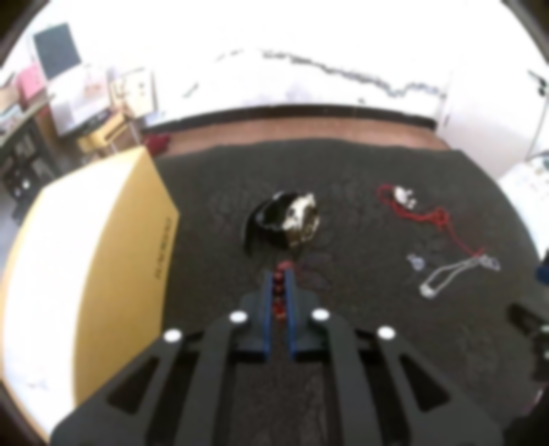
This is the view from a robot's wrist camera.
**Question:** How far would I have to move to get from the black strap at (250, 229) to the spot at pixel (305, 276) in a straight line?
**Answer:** 75 mm

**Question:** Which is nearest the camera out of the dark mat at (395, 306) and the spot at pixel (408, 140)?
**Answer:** The dark mat at (395, 306)

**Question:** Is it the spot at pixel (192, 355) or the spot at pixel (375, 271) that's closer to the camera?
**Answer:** The spot at pixel (192, 355)

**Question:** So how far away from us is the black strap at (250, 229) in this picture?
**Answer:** 220 mm

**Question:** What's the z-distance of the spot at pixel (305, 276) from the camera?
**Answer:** 203 mm

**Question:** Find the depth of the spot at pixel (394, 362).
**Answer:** 50 mm

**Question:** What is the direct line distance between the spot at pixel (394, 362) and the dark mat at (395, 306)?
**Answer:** 152 mm

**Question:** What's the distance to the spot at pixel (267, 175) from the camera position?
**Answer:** 300 mm

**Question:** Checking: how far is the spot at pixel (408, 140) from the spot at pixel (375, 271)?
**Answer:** 1494 mm

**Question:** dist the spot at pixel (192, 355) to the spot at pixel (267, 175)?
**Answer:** 264 mm

